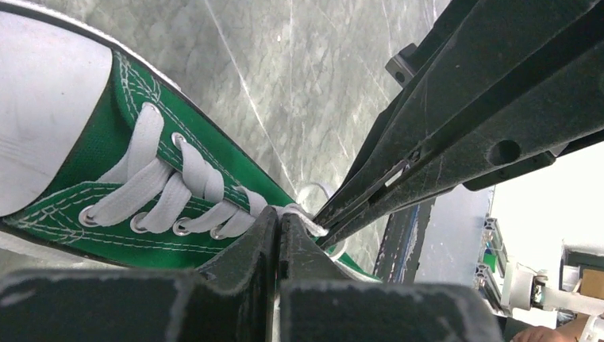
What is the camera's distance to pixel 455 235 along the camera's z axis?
0.635m

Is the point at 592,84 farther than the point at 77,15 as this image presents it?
No

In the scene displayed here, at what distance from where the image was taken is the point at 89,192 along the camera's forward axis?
11.8 cm

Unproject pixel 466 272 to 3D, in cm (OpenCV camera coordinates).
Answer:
(34.2, 21.1, 71.3)

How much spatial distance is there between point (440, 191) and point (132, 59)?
0.443 ft

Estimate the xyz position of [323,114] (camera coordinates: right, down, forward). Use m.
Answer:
(0.019, -0.049, 0.299)

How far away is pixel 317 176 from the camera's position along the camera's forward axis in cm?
29.8

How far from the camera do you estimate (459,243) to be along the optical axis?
658mm

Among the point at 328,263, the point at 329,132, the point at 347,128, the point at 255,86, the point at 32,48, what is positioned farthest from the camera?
the point at 347,128

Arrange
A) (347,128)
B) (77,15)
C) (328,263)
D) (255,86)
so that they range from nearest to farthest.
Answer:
(328,263) < (77,15) < (255,86) < (347,128)

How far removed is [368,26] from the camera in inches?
13.82

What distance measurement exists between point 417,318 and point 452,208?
63.9 cm

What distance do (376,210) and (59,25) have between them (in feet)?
0.438

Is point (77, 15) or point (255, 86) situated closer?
point (77, 15)

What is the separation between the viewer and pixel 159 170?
136 mm

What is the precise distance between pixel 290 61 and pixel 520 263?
41.69 inches

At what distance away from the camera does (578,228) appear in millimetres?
1889

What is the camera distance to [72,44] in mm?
119

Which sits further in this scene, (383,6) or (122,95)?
(383,6)

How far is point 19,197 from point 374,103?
12.71 inches

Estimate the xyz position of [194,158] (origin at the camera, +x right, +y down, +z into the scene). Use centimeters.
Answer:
(-4.6, -0.5, 14.5)

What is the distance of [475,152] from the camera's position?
4.47 inches

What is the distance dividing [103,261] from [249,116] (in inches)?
5.10
